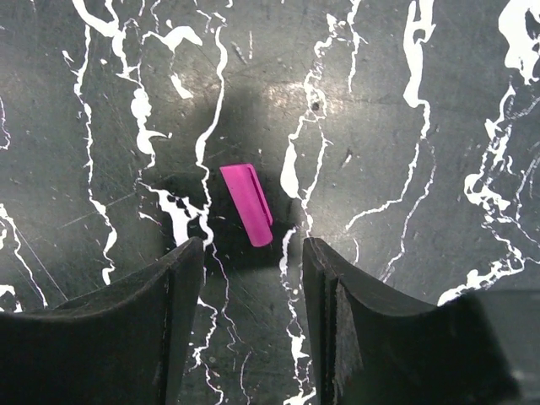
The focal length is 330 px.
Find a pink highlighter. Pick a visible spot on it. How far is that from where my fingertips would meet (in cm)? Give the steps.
Where the fingertips would meet: at (252, 243), depth ≈ 14.9 cm
Pink highlighter: at (240, 177), depth ≈ 15.1 cm
Ahead = object depth - fingertip depth = 15.1 - 14.9 = 0.2 cm
Right of the fingertips ≈ -0.5 cm
Down from the fingertips ≈ -2.9 cm
Total distance = √(ahead² + right² + down²) = √(0.2² + (-0.5)² + (-2.9)²) = 2.9 cm
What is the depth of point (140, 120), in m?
0.149
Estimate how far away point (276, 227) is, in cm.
16.9
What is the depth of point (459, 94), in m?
0.161
